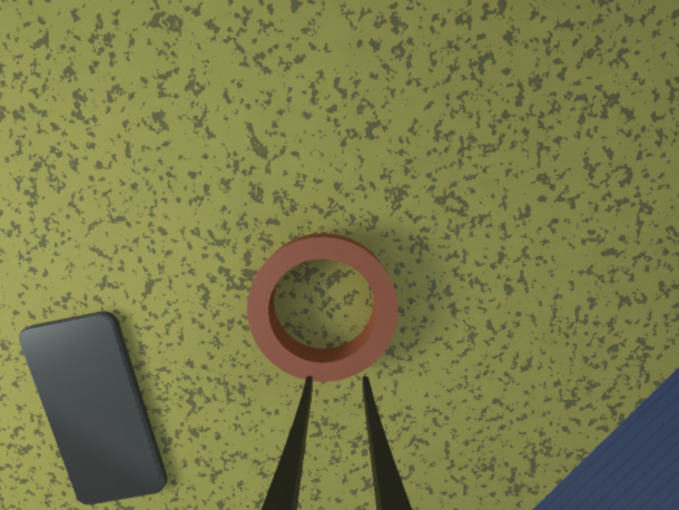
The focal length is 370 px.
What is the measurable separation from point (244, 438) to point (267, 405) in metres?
0.04

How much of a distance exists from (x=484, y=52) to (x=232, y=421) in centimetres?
33.3

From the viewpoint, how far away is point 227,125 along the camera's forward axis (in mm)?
258

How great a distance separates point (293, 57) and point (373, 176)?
0.10 m

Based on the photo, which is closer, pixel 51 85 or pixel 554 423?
pixel 51 85

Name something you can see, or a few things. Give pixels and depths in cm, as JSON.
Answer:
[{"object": "phone", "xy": [95, 406], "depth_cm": 28.7}]

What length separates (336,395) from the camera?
29.6cm

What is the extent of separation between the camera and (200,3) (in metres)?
0.24

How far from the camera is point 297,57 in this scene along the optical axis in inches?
9.86

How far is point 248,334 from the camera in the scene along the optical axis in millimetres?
286

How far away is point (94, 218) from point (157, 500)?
240 mm

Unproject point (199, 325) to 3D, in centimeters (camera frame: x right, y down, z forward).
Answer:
(-10.8, 5.5, 28.5)

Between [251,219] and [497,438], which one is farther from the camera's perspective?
[497,438]

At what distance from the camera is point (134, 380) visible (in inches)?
11.30

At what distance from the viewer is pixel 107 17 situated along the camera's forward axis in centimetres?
24.4

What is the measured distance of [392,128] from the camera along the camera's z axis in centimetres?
26.0

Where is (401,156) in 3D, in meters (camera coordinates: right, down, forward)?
(0.044, -0.070, 0.263)
